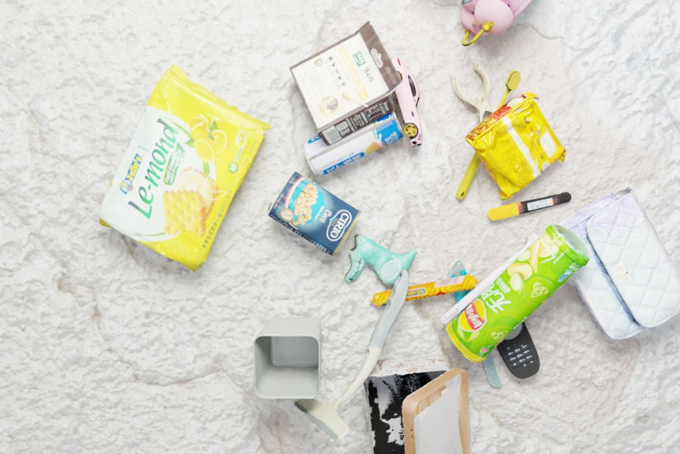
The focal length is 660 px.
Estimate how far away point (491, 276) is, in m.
0.944
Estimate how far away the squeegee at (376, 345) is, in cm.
91.3
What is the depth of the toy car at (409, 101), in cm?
89.5
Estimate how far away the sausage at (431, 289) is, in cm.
95.6
